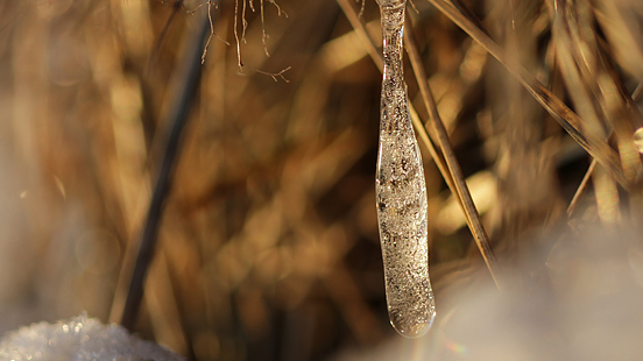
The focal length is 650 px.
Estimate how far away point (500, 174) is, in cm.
10.5
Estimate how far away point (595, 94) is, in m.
0.097
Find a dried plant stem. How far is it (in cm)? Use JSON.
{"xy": [452, 161], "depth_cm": 9.8}
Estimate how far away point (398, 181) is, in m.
0.096
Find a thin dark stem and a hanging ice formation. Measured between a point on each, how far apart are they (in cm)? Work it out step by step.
Thin dark stem: pixel (160, 182), depth ≈ 11.3 cm
Hanging ice formation: pixel (397, 125), depth ≈ 9.5 cm
Difference across the image ≈ 4.2 cm
Depth difference = 11.3 − 9.5 = 1.8 cm
Total distance = √(difference across the image² + depth difference²) = √(4.2² + 1.8²) = 4.6 cm
